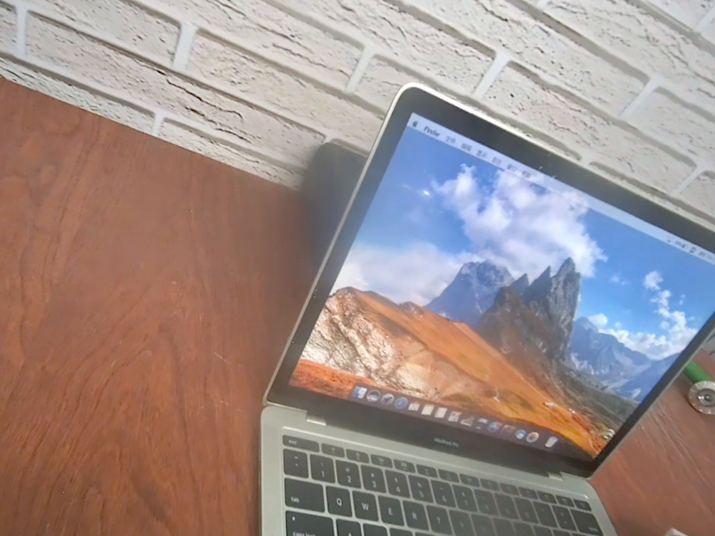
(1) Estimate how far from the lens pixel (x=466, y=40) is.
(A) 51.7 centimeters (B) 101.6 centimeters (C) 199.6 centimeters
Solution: (A) 51.7 centimeters
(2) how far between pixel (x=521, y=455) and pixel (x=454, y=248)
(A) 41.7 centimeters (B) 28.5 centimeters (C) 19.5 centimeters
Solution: (C) 19.5 centimeters
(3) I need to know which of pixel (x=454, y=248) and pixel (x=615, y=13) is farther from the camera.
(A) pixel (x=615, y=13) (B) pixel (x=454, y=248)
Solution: (A) pixel (x=615, y=13)
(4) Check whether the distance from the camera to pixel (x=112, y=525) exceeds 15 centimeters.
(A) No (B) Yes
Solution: (B) Yes
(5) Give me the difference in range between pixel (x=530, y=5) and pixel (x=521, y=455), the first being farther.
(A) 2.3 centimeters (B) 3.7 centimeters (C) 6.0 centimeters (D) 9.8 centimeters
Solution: (D) 9.8 centimeters
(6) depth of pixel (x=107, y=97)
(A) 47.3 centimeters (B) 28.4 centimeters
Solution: (A) 47.3 centimeters
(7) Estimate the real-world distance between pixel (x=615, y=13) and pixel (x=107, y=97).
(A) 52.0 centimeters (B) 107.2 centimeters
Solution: (A) 52.0 centimeters
